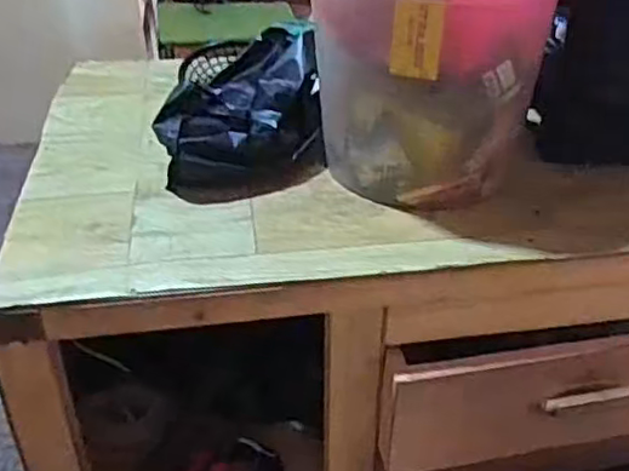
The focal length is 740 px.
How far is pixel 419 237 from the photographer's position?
718 mm

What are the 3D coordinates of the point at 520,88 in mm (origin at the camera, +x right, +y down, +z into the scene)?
(200, -143, 698)

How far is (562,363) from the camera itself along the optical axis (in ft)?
2.32

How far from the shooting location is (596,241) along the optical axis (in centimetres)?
68.8

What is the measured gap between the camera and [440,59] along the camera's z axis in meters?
0.64

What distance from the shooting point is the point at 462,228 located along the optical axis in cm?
71.9

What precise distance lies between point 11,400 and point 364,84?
1.413 ft

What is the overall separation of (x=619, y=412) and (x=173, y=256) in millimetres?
475

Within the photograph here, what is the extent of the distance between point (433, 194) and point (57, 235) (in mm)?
355

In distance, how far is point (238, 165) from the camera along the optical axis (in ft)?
2.49

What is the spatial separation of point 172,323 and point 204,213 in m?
0.14

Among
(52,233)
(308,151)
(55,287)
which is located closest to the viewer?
(55,287)

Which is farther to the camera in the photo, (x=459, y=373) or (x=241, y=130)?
(x=241, y=130)

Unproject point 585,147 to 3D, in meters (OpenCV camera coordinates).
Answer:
(0.297, -0.097, 0.778)

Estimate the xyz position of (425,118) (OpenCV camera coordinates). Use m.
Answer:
(0.108, -0.114, 0.705)

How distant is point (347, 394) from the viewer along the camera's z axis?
74.1 centimetres

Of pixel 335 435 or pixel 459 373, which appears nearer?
pixel 459 373

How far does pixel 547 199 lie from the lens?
0.76 meters

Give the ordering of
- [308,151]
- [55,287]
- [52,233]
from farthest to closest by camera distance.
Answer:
[308,151] → [52,233] → [55,287]

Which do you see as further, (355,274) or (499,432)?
(499,432)

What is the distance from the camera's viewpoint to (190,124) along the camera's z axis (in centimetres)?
75.5

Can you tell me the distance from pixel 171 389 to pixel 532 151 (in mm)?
512

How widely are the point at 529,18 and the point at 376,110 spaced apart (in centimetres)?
16.8
